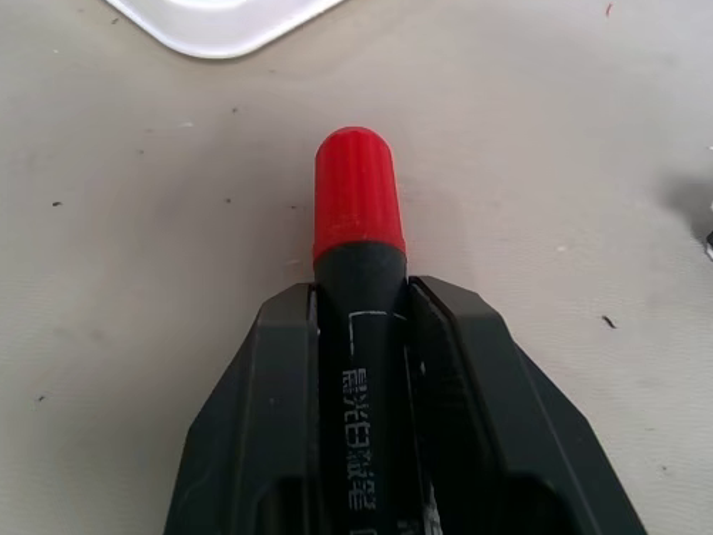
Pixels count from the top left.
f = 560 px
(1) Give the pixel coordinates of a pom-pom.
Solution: I don't see any pom-pom in this image.
(2) Find out if the red marker is farther than 2 in from the camera
Yes or no?
Solution: Yes
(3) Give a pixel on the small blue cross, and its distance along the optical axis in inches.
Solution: I can't spot any small blue cross.
